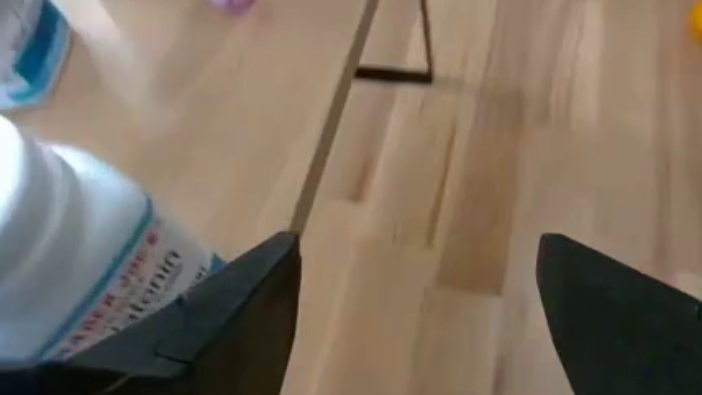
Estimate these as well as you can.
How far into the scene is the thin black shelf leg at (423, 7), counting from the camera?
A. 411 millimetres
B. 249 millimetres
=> A
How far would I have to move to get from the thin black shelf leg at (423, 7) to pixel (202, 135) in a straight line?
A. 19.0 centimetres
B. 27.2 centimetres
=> B
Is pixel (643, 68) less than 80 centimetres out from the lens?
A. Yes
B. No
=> A
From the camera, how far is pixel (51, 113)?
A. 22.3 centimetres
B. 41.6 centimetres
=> A
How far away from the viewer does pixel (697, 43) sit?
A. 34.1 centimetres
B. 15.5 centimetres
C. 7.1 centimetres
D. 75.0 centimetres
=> A
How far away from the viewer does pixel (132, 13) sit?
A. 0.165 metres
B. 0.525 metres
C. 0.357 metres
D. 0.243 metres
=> D
